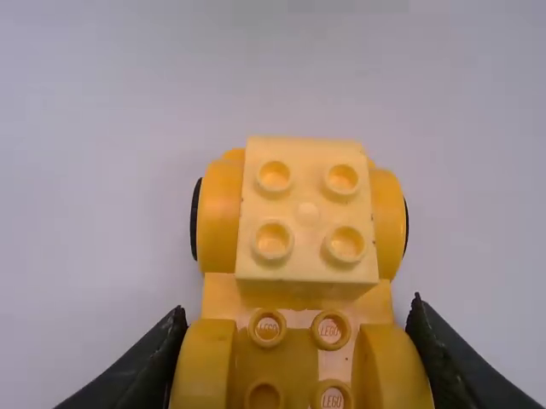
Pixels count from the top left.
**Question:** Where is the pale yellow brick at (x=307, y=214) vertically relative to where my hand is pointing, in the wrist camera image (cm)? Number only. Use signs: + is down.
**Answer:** -3.9

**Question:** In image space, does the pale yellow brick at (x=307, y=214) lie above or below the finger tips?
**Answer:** above

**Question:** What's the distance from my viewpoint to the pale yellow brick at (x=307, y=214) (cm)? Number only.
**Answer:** 7.4

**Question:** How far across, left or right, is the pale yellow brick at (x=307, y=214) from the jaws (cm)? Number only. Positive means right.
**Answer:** 0.6

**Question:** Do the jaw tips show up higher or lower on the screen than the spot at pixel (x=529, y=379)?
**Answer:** higher

